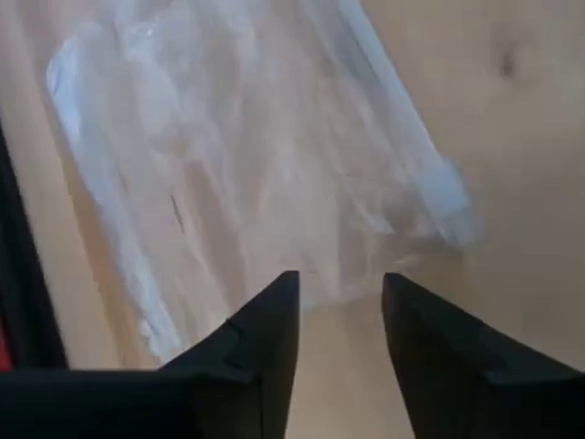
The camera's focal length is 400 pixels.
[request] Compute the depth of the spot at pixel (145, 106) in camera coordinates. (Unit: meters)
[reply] 0.172 m
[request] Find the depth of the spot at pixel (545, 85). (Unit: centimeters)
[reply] 8.9 cm
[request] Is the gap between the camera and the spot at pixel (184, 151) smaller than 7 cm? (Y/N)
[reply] N
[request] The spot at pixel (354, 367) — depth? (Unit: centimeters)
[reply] 12.5 cm
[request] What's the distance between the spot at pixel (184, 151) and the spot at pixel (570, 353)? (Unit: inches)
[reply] 5.6 in
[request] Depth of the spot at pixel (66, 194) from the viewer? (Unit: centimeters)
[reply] 21.8 cm
